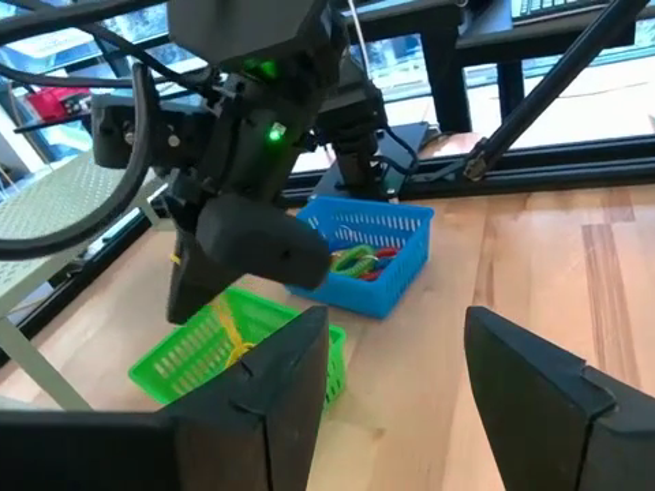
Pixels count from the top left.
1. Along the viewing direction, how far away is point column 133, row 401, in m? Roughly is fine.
0.43 m
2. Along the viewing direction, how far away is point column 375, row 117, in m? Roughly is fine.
0.51 m
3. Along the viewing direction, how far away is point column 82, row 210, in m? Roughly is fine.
0.42 m
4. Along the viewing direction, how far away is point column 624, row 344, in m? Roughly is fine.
0.31 m
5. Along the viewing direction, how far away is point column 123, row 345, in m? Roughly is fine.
0.50 m
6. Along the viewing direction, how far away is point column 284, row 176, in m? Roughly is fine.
0.25 m
